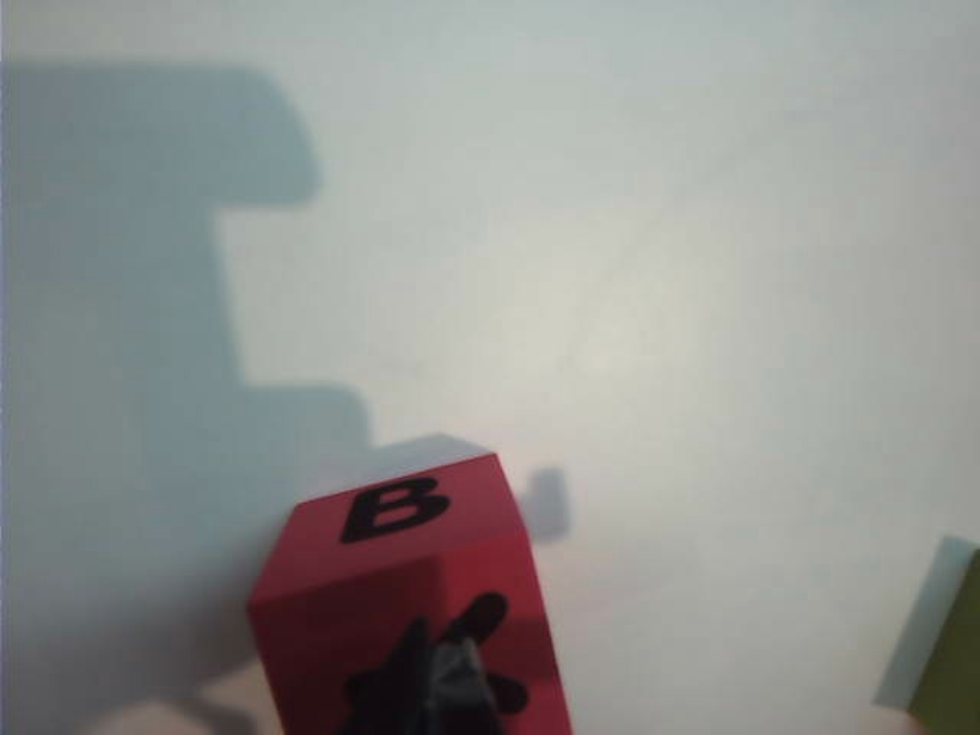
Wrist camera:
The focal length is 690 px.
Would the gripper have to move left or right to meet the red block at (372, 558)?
left
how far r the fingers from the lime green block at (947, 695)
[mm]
166
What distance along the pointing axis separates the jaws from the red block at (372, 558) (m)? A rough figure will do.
0.03
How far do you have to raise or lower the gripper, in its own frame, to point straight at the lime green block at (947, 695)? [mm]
88 down
